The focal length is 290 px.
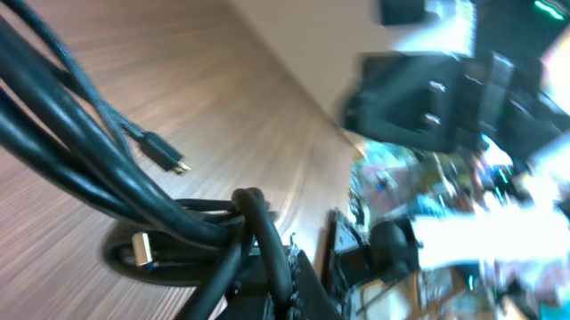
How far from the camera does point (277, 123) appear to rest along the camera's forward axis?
2.191ft

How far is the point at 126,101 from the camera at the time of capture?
38.7 cm

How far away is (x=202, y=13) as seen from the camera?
667 millimetres

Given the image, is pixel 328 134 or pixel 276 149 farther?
pixel 328 134

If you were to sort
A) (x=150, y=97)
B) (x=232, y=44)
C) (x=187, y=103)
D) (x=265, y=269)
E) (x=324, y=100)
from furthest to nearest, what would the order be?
(x=324, y=100)
(x=232, y=44)
(x=187, y=103)
(x=150, y=97)
(x=265, y=269)

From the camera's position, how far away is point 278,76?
803mm

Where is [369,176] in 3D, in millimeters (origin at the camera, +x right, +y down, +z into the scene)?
(719, 134, 2488)

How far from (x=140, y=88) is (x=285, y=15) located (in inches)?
21.23

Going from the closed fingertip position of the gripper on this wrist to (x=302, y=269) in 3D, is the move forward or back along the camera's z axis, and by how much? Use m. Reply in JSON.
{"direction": "back", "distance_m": 0.020}

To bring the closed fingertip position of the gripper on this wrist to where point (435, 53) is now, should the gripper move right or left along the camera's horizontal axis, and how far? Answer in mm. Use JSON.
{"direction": "right", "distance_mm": 90}

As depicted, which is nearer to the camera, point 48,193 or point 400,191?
point 48,193

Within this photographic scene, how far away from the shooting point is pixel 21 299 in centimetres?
22.2

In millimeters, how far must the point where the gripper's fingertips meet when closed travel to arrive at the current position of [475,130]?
165

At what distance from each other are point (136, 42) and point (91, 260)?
34.9cm

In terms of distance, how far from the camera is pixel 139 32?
47.5 cm

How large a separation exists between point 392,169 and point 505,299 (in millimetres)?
1190

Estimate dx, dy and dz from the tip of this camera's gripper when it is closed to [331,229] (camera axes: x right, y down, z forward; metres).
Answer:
(0.095, 0.108, 0.496)

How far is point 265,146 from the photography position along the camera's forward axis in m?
0.582

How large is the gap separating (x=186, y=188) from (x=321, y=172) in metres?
0.387

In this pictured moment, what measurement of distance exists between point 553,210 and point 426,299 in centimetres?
211.2

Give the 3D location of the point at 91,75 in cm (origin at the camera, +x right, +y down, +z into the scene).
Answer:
(-25.0, -11.1, 36.8)

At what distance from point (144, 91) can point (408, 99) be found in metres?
0.380

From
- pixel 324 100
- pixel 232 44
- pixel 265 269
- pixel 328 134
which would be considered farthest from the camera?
pixel 324 100

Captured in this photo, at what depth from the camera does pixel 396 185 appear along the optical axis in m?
2.418

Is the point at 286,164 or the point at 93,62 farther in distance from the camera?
the point at 286,164

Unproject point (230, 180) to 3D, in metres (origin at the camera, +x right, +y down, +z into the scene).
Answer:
(-0.088, 0.030, 0.459)

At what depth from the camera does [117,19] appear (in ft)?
1.489
